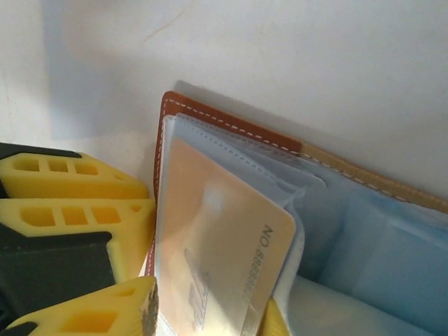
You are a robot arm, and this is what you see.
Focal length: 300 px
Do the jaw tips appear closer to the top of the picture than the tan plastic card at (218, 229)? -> no
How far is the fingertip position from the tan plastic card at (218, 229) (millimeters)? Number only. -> 22
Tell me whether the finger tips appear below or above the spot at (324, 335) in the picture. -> above
